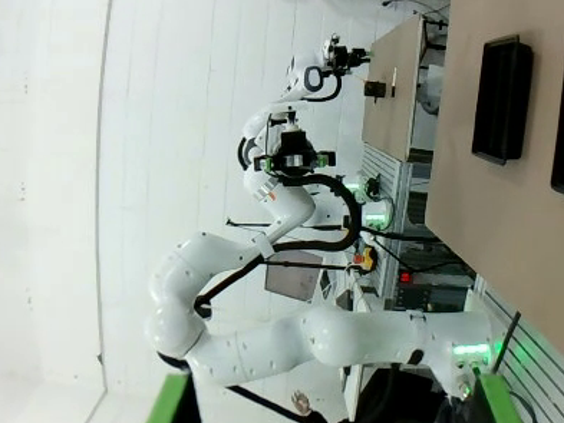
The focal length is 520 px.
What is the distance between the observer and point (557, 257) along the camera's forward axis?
55.7 cm

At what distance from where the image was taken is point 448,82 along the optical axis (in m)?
1.032

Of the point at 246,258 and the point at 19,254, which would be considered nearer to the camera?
the point at 246,258

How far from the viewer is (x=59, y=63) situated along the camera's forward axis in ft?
10.732

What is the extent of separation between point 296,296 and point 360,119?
1271mm

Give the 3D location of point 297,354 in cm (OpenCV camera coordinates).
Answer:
(3.0, 28.9, 100.9)

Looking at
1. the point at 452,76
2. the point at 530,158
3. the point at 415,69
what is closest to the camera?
the point at 530,158

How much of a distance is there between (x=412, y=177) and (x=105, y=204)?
7.508 feet

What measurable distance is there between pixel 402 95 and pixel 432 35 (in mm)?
389

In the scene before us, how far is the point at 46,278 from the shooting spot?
3.559 meters

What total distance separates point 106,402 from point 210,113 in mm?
2255

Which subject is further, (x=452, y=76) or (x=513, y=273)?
(x=452, y=76)

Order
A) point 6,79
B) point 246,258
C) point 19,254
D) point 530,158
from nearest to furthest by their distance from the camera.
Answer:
point 530,158 → point 246,258 → point 6,79 → point 19,254

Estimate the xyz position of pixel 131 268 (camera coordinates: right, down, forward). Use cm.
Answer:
(-109.0, 40.3, 358.8)

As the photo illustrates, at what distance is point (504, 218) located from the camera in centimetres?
71.9

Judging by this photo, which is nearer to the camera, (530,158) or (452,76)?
(530,158)

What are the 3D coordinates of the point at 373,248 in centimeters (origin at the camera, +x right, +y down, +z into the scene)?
(41.1, 16.6, 227.3)

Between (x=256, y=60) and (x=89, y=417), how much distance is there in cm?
276.3

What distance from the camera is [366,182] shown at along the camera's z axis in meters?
2.477

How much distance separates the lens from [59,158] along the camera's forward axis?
11.140ft

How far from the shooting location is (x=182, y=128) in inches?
134.24

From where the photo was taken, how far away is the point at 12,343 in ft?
11.953

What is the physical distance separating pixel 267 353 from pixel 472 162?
540 mm
